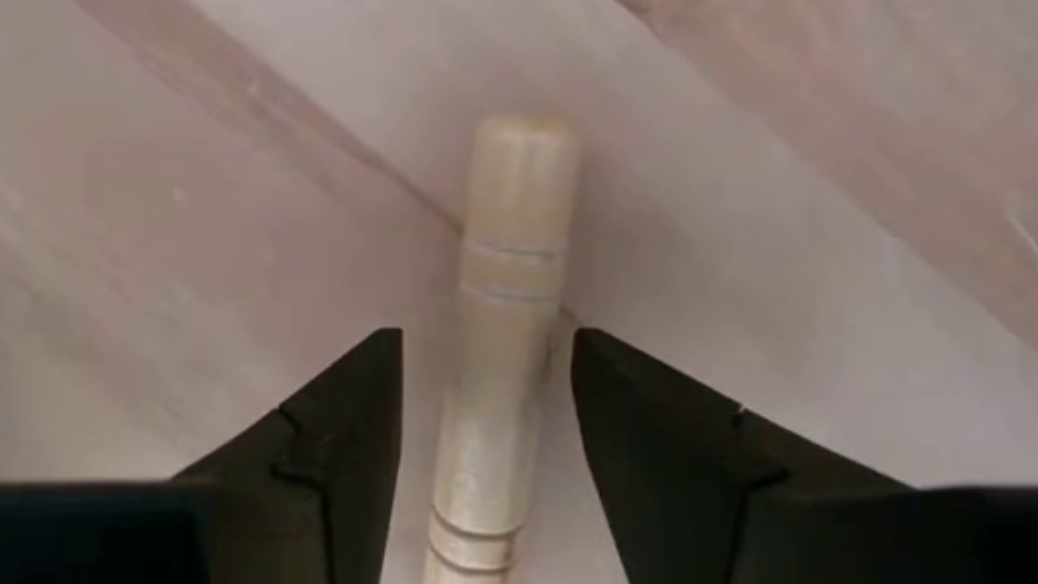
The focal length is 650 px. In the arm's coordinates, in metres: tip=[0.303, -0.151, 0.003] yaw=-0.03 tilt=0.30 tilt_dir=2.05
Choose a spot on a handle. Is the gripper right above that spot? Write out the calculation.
Handle: pixel (485, 355)
Going straight down, the gripper lands at: (493, 363)
Error right in the picture ~ -0.001 m
Error up in the picture ~ 0.002 m
Picture right, in the arm's axes = (cos(yaw), sin(yaw)) = (cos(-0.03), sin(-0.03)) = (1.000, -0.030)
Picture up, in the arm's axes = (-sin(yaw), cos(yaw)) = (0.030, 1.000)
Move = error right * picture right + error up * picture up = -0.001 * (1.000, -0.030) + 0.002 * (0.030, 1.000) = (-0.001, 0.002) m
Goal = tip + move = (0.303, -0.151) + (-0.001, 0.002) = (0.302, -0.149) m
Distance to move = sqrt((-0.001)**2 + 0.002**2) = 0.002 m
Lined up (within 0.02 m)? 0.002 < 0.02, so yes
